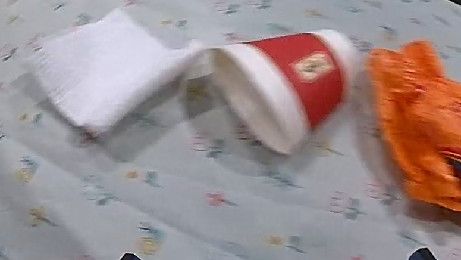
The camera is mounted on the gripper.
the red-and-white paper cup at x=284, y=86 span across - 8.5 cm
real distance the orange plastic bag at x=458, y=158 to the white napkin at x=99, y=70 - 25.5 cm
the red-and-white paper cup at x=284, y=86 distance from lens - 21.8 cm
